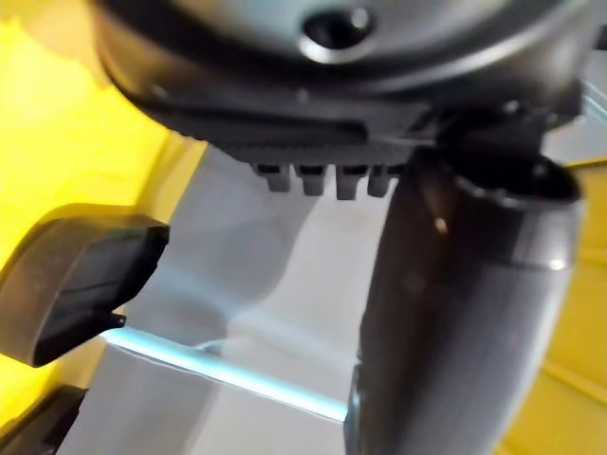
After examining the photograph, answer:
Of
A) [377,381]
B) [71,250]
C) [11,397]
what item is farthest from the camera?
[11,397]

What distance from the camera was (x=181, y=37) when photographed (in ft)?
0.143

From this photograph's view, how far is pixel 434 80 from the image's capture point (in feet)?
0.151

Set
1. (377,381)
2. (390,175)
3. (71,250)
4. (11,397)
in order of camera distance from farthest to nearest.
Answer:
(11,397) > (71,250) > (390,175) > (377,381)

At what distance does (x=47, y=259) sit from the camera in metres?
0.217

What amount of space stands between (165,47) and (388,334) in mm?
66

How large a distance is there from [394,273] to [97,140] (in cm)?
28.8

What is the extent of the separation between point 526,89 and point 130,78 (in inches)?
2.64

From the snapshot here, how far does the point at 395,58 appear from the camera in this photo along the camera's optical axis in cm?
4.5

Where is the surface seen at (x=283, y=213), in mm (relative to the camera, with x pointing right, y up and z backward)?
(-103, 91, -870)

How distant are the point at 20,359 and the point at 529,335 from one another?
1.054 ft

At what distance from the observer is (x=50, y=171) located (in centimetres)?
20.7

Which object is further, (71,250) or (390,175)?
(71,250)

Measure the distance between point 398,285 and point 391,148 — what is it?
0.094 feet

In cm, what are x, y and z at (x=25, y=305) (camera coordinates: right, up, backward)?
(-21.6, -4.6, -21.0)

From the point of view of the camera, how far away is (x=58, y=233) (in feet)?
0.744

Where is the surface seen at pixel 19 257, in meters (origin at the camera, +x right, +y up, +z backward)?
(-0.220, -0.010, -0.210)

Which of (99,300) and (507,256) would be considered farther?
(99,300)

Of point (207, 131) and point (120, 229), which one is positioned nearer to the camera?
point (207, 131)

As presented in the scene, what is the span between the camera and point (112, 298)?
1.243 feet

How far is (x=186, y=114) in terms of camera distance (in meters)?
0.051

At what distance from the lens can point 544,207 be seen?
4.3cm
